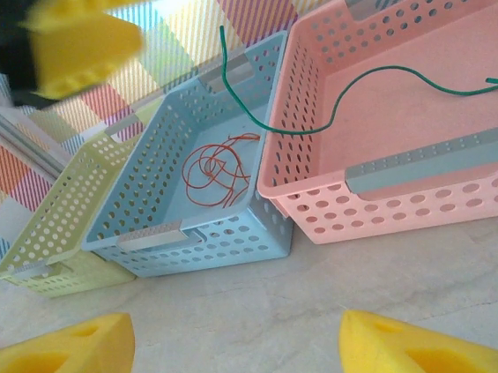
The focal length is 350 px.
**In this image, how far are the gripper's fingertips from the blue basket @ (183, 236)? Roughly is fine. Spell it out.**
Nineteen centimetres.

**how much to move the arm left or right and up or down so it lines up with the pink basket @ (451, 33)
Roughly is fine. Spell it out.**
Right by twenty-three centimetres and up by seven centimetres.

**What's the lateral misalignment of the grey handle strip @ (471, 151) relative to the jaws? Roughly is fine. Spell it out.**
Right by twelve centimetres.

**How deep is the grey handle strip @ (471, 151) relative to the fingertips, in the gripper's pointing direction? Roughly is fine. Spell it out.**
Ten centimetres.

**I need to line up with the pale yellow basket @ (46, 261). How far sideways? Roughly is fine. Spell it out.**
Left by twenty-one centimetres.

**what depth is the pale yellow basket @ (46, 261) at
Roughly is fine. Spell it out.**
Thirty-eight centimetres.

